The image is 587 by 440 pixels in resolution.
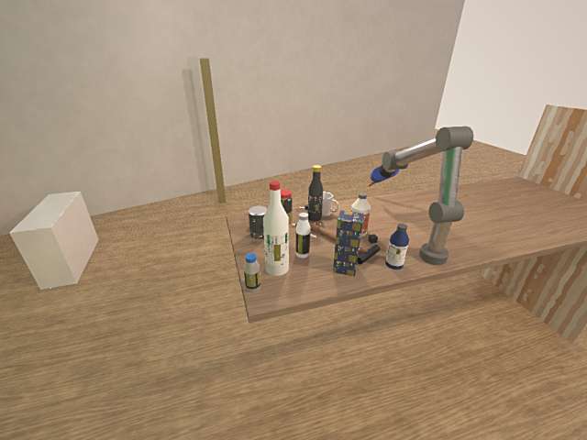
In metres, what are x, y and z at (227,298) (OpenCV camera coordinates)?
(-0.422, 0.497, 1.854)

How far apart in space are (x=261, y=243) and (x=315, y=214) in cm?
27.4

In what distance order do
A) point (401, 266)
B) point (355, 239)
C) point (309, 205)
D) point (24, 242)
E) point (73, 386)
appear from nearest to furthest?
point (355, 239) → point (401, 266) → point (309, 205) → point (73, 386) → point (24, 242)

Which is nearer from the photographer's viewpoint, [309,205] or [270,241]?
[270,241]

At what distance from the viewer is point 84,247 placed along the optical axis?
7.077 feet

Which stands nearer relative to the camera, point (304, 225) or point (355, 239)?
point (355, 239)

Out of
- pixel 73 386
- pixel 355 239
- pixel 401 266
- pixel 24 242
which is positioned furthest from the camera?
pixel 24 242

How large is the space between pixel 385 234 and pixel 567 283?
1200 mm

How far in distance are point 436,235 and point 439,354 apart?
2.961 ft

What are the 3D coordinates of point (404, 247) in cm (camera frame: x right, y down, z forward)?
(35.0, 8.5, 91.7)

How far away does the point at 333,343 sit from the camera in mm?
1567

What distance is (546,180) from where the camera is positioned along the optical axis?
158.4 cm

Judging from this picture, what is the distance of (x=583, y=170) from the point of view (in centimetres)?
142.0

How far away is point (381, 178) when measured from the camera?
1.23m

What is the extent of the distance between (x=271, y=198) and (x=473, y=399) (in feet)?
4.34

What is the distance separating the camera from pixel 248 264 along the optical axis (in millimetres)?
821

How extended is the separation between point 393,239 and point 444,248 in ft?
0.73

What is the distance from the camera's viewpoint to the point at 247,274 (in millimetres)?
831

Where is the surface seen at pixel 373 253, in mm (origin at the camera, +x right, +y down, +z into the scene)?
(277, 116, 1010)

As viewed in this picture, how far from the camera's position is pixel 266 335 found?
161.1 cm

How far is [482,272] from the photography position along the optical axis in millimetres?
2049

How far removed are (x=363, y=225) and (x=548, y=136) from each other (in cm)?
125.4

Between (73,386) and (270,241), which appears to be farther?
(73,386)
